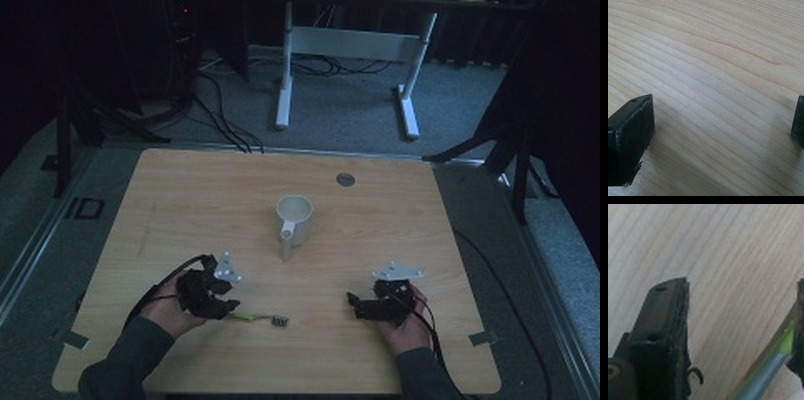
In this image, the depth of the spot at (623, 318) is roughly 6.3 in.
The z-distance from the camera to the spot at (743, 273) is 6.3 in.
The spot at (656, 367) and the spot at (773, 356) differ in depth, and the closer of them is the spot at (656, 367).
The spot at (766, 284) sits 6.2 in from the camera.
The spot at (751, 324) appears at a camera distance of 6.1 in.
